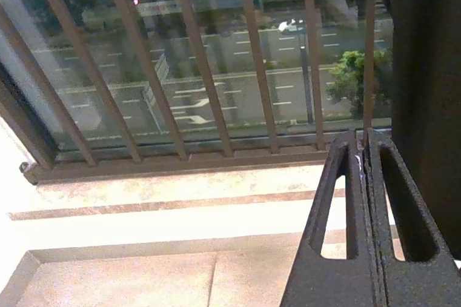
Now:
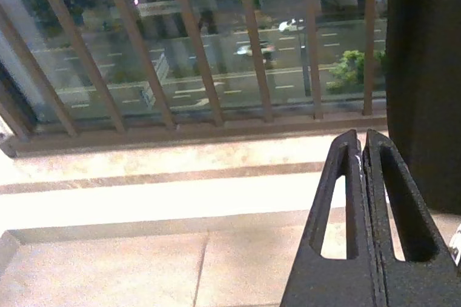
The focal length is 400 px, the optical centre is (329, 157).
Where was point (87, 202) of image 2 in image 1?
[104, 225]
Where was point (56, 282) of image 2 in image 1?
[75, 300]
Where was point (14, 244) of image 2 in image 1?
[35, 263]
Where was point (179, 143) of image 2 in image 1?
[190, 172]
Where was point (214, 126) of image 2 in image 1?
[223, 156]
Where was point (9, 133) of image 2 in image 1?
[32, 162]
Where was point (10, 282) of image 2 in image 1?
[32, 300]
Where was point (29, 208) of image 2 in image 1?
[50, 231]
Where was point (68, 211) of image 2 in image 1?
[86, 233]
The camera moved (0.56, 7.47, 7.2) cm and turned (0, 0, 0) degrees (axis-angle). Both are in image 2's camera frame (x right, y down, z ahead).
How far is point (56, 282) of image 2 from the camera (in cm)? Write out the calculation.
Same point in image 1: (75, 300)
Lens distortion: too large to triangulate
Estimated depth: about 104.6 cm
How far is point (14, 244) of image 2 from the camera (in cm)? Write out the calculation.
Same point in image 1: (35, 263)
Lens distortion: too large to triangulate
Estimated depth: about 111.4 cm
